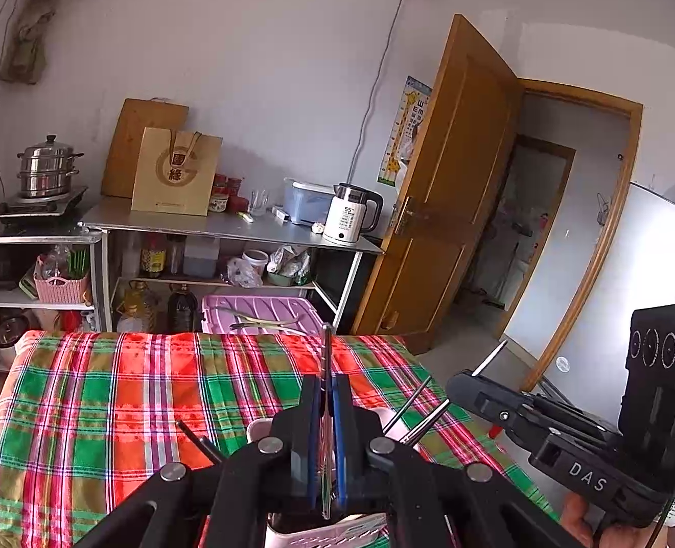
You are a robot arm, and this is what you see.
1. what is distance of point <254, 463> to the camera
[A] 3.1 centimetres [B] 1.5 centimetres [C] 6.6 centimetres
C
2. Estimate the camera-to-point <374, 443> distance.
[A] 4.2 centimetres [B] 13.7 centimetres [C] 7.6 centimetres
C
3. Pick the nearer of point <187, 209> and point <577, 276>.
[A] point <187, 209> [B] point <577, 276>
A
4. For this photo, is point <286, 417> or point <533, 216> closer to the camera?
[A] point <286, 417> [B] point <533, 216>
A
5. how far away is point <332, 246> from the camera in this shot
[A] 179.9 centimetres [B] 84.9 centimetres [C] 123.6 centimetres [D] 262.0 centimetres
C
